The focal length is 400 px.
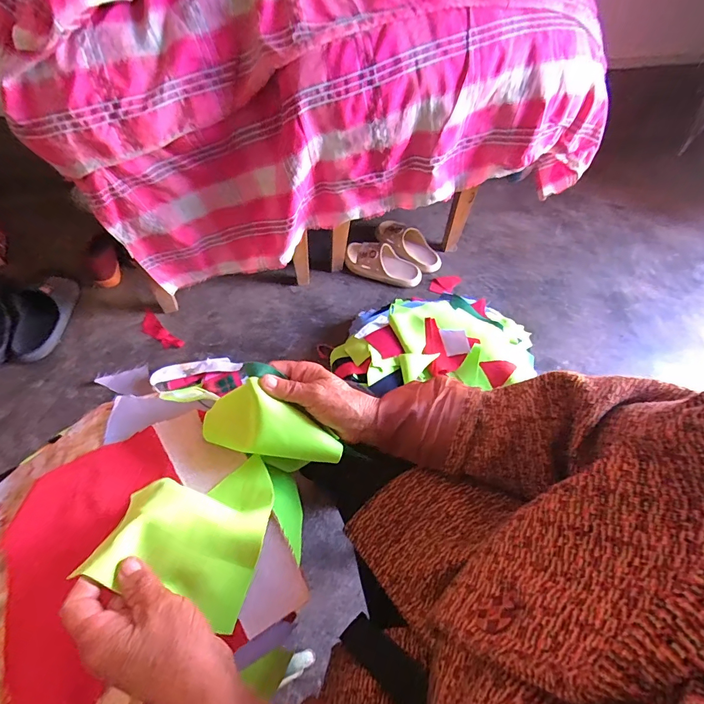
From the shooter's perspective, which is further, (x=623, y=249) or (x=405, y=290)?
(x=623, y=249)

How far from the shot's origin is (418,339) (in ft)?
2.883

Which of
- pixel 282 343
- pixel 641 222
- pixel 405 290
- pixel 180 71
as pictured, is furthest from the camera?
pixel 641 222

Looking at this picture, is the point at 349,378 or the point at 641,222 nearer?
the point at 349,378

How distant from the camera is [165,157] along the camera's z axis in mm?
703

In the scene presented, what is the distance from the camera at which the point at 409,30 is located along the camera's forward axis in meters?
0.622

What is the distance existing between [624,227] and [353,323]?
1.011m

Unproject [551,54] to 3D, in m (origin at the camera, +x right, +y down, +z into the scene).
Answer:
(0.340, -0.506, 0.687)

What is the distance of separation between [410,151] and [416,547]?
2.095 ft

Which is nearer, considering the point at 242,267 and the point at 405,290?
the point at 242,267

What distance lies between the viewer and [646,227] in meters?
1.341

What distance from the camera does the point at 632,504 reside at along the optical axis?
24.5 centimetres

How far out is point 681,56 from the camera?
135.8 cm

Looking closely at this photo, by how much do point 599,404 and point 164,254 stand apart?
0.834 meters

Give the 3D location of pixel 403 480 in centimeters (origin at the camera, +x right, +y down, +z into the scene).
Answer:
(5.2, 12.9, 40.7)

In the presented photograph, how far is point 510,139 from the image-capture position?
2.479ft

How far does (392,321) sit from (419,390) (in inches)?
20.22

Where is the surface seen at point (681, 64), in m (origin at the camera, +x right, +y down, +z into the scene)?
(1.128, -0.983, 1.383)

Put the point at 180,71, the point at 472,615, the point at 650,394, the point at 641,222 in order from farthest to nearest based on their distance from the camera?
1. the point at 641,222
2. the point at 180,71
3. the point at 650,394
4. the point at 472,615

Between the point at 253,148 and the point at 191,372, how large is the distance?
50.2cm

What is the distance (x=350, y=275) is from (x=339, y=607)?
2.564 ft

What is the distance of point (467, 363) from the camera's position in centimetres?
85.5

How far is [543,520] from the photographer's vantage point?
0.269 metres
